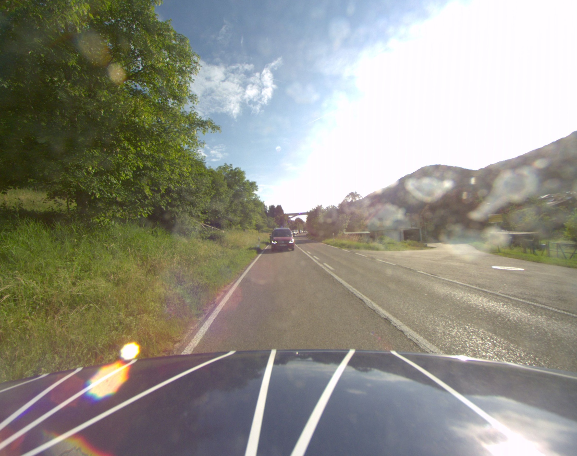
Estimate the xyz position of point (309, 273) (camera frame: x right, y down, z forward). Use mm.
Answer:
(769, 1727, 8828)

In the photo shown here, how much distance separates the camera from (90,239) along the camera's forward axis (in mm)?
7342

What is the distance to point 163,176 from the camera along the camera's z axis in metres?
11.0

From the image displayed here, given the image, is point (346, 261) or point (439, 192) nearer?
point (346, 261)

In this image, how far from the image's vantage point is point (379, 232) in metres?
43.9

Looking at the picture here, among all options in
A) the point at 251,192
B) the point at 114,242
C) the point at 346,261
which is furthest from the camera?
the point at 251,192

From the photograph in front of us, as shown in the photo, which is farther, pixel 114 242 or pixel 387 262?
pixel 387 262

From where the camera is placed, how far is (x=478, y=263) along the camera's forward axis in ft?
39.1

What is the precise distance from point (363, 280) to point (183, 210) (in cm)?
1101

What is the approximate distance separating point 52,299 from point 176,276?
308cm

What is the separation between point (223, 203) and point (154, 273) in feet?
75.4

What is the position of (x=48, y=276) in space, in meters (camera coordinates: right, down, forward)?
(-5.25, 1.05, 4.72)

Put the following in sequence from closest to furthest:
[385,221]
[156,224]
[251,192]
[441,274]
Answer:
[441,274] < [156,224] < [251,192] < [385,221]

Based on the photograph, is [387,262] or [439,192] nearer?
[387,262]

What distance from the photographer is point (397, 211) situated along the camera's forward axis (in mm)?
49928

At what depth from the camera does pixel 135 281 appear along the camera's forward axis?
5.94 meters

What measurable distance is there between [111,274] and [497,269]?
13981 millimetres

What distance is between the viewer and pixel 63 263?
564 centimetres

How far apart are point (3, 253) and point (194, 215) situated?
1105cm

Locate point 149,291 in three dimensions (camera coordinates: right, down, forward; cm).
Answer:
(-349, 158, 555)

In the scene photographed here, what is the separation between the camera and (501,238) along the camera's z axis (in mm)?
28070

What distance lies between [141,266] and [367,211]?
3623 centimetres

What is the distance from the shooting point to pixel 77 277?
18.1 ft
